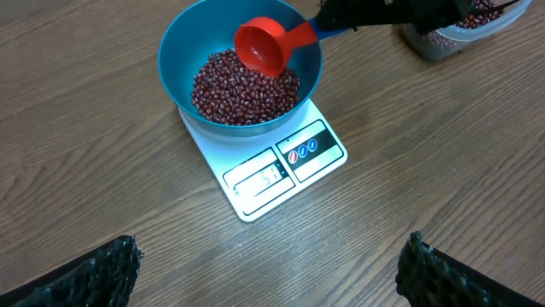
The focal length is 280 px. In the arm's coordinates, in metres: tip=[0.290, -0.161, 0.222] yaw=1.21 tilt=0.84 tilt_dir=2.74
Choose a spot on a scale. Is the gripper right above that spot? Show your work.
Scale: pixel (266, 165)
Where the gripper would land: (262, 262)
Error right in the image: about 0.001 m
Error up in the image: about 0.106 m
Image right, in the arm's axes = (cos(yaw), sin(yaw)) = (cos(1.21), sin(1.21)) = (0.353, 0.936)
Image up, in the arm's axes = (-sin(yaw), cos(yaw)) = (-0.936, 0.353)
Move = error right * image right + error up * image up = 0.001 * (0.353, 0.936) + 0.106 * (-0.936, 0.353) = (-0.099, 0.038) m
New position = tip + move = (0.290, -0.161) + (-0.099, 0.038) = (0.191, -0.123) m
Length of the move = sqrt((-0.099)^2 + 0.038^2) = 0.106 m
Lined up (within 0.02 m)? 0.106 >= 0.02, so no
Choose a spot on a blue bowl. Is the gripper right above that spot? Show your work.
Blue bowl: pixel (199, 34)
Where the gripper would land: (262, 262)
Error right in the image: about -0.081 m
Error up in the image: about 0.247 m
Image right, in the arm's axes = (cos(yaw), sin(yaw)) = (cos(1.21), sin(1.21)) = (0.353, 0.936)
Image up, in the arm's axes = (-sin(yaw), cos(yaw)) = (-0.936, 0.353)
Move = error right * image right + error up * image up = -0.081 * (0.353, 0.936) + 0.247 * (-0.936, 0.353) = (-0.260, 0.011) m
New position = tip + move = (0.290, -0.161) + (-0.260, 0.011) = (0.030, -0.150) m
Length of the move = sqrt((-0.260)^2 + 0.011^2) = 0.260 m
Lined up (within 0.02 m)? 0.260 >= 0.02, so no
